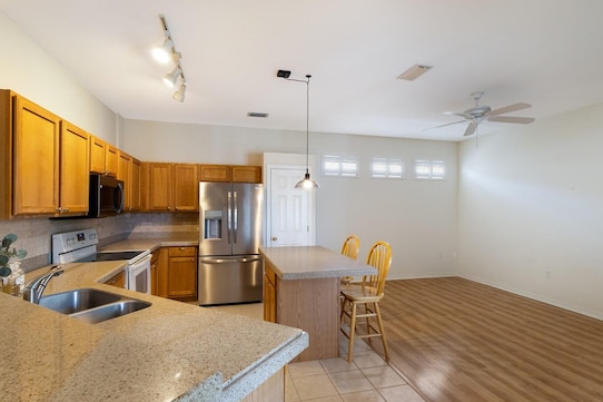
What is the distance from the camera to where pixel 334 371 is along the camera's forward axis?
8.68ft

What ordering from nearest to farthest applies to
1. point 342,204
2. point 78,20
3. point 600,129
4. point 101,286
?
point 101,286
point 78,20
point 600,129
point 342,204

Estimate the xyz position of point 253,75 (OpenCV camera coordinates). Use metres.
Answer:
(-0.49, -1.28, 3.22)

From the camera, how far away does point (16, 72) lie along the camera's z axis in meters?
2.37

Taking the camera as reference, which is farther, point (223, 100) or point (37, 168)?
point (223, 100)

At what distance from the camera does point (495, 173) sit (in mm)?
5496

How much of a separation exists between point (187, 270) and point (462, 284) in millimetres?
4704

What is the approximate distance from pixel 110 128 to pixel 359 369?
4320 mm

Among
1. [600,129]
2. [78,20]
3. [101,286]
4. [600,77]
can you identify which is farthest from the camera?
[600,129]

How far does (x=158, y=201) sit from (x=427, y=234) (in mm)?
4911

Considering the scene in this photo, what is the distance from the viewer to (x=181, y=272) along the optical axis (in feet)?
14.4

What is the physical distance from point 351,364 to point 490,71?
10.1 ft

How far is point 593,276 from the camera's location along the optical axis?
4032 millimetres

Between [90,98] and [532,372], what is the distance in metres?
5.27

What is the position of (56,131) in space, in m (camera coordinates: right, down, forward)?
(-1.79, -0.50, 2.30)

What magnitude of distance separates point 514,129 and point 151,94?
551cm

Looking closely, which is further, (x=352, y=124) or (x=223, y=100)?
(x=352, y=124)

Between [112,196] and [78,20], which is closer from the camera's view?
[78,20]

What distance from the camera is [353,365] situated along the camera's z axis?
273cm

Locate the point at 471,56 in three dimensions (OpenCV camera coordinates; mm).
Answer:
(1496, -1272, 2768)

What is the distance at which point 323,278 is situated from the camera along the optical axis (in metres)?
2.84

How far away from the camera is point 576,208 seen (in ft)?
14.0

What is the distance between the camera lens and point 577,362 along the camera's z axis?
2.79m
